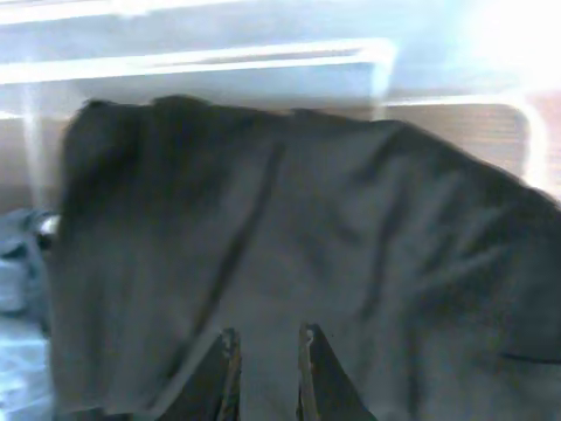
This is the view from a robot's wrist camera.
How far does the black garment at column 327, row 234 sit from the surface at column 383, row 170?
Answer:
3.3 centimeters.
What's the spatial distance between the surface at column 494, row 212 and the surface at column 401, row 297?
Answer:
4.7 centimeters.
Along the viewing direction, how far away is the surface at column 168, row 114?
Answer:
15.6 centimeters.
